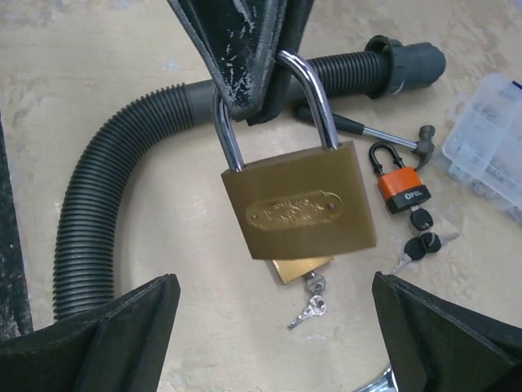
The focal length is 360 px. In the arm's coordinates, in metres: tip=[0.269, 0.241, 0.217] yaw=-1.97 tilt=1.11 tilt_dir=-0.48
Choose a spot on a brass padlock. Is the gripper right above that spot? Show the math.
Brass padlock: pixel (297, 193)
Where the gripper would land: (242, 316)
Gap right in the image: about 0.009 m
Gap up in the image: about 0.041 m
Image right, in the arm's axes = (cos(yaw), sin(yaw)) = (cos(-1.97), sin(-1.97)) = (-0.389, -0.921)
Image up, in the arm's axes = (-sin(yaw), cos(yaw)) = (0.921, -0.389)
Move = gap right * image right + gap up * image up = 0.009 * (-0.389, -0.921) + 0.041 * (0.921, -0.389) = (0.034, -0.024) m
Target = tip + move = (0.269, 0.241) + (0.034, -0.024) = (0.303, 0.217) m
Distance to move = sqrt(0.034^2 + (-0.024)^2) = 0.042 m
Lined up (within 0.02 m)? 0.042 >= 0.02, so no
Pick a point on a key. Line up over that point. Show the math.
Key: pixel (316, 308)
Where the gripper would land: (242, 316)
Gap right in the image: about 0.073 m
Gap up in the image: about 0.008 m
Image right, in the arm's axes = (cos(yaw), sin(yaw)) = (cos(-1.97), sin(-1.97)) = (-0.389, -0.921)
Image up, in the arm's axes = (-sin(yaw), cos(yaw)) = (0.921, -0.389)
Move = gap right * image right + gap up * image up = 0.073 * (-0.389, -0.921) + 0.008 * (0.921, -0.389) = (-0.021, -0.070) m
Target = tip + move = (0.269, 0.241) + (-0.021, -0.070) = (0.248, 0.171) m
Distance to move = sqrt((-0.021)^2 + (-0.070)^2) = 0.073 m
Lined up before the move (within 0.02 m)? 0.073 >= 0.02, so no
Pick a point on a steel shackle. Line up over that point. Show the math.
Steel shackle: pixel (288, 59)
Where the gripper would land: (242, 316)
Gap right in the image: about 0.000 m
Gap up in the image: about 0.087 m
Image right, in the arm's axes = (cos(yaw), sin(yaw)) = (cos(-1.97), sin(-1.97)) = (-0.389, -0.921)
Image up, in the arm's axes = (-sin(yaw), cos(yaw)) = (0.921, -0.389)
Move = gap right * image right + gap up * image up = 0.000 * (-0.389, -0.921) + 0.087 * (0.921, -0.389) = (0.080, -0.034) m
Target = tip + move = (0.269, 0.241) + (0.080, -0.034) = (0.349, 0.207) m
Distance to move = sqrt(0.080^2 + (-0.034)^2) = 0.087 m
Lined up before the move (within 0.02 m)? 0.087 >= 0.02, so no
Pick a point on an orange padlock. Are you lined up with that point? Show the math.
Orange padlock: pixel (405, 192)
Where the gripper would land: (242, 316)
Gap right in the image: about 0.167 m
Gap up in the image: about 0.124 m
Image right, in the arm's axes = (cos(yaw), sin(yaw)) = (cos(-1.97), sin(-1.97)) = (-0.389, -0.921)
Image up, in the arm's axes = (-sin(yaw), cos(yaw)) = (0.921, -0.389)
Move = gap right * image right + gap up * image up = 0.167 * (-0.389, -0.921) + 0.124 * (0.921, -0.389) = (0.049, -0.202) m
Target = tip + move = (0.269, 0.241) + (0.049, -0.202) = (0.318, 0.039) m
Distance to move = sqrt(0.049^2 + (-0.202)^2) = 0.208 m
Lined up (within 0.02 m)? 0.208 >= 0.02, so no
